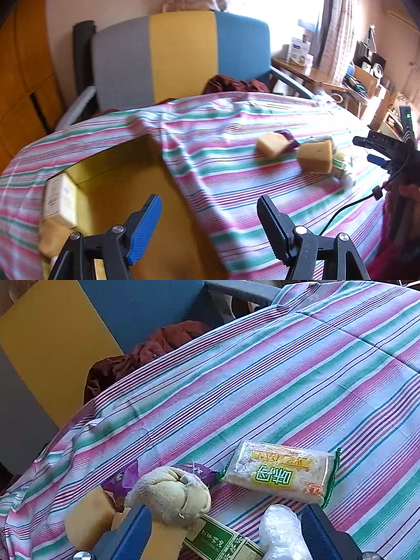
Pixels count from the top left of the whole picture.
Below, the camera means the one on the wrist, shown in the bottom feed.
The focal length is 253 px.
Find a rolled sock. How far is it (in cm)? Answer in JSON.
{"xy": [175, 491], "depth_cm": 17.6}
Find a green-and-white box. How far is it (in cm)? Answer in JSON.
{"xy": [226, 547], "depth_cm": 16.6}
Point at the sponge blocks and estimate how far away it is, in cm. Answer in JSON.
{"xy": [153, 556], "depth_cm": 16.2}
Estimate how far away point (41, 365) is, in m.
0.70
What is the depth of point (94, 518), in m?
0.24
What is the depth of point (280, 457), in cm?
22.7
